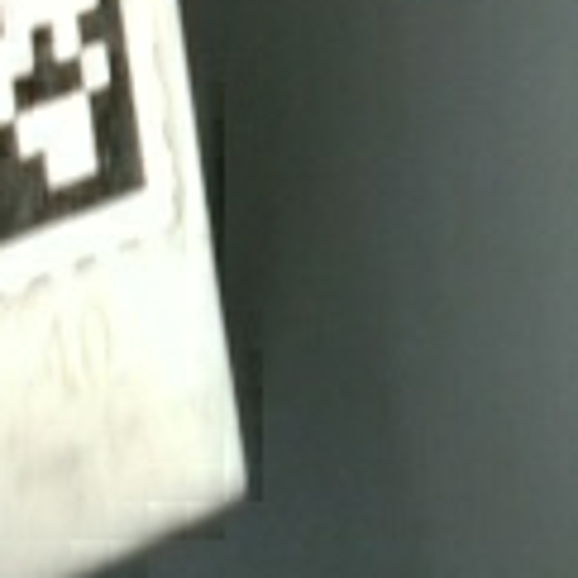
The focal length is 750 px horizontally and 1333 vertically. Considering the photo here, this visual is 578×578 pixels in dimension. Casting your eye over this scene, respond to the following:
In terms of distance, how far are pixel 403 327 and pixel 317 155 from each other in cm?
2.0

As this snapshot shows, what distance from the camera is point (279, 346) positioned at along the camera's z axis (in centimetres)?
11.7

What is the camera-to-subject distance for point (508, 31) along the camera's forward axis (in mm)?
118

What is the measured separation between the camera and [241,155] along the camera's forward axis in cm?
11.7

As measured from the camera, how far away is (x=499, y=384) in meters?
0.118

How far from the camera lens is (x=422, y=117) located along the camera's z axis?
0.116 meters

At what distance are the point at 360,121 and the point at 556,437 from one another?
1.65 inches

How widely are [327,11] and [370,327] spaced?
0.028 m

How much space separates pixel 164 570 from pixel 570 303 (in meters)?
0.068

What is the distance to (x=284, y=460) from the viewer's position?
11.6cm

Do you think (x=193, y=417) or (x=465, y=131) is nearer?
(x=193, y=417)

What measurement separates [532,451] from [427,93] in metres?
0.036

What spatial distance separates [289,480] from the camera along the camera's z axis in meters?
0.116

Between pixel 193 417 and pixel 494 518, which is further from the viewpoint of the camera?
pixel 494 518

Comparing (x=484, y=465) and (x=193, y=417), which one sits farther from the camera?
(x=484, y=465)

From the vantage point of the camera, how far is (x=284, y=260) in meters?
0.117

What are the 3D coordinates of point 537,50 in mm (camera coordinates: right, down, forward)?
(39, -21, 119)

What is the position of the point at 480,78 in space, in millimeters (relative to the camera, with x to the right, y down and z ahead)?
(30, -18, 117)

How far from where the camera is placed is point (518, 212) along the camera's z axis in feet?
0.386

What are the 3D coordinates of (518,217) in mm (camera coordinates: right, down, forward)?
(36, -6, 118)
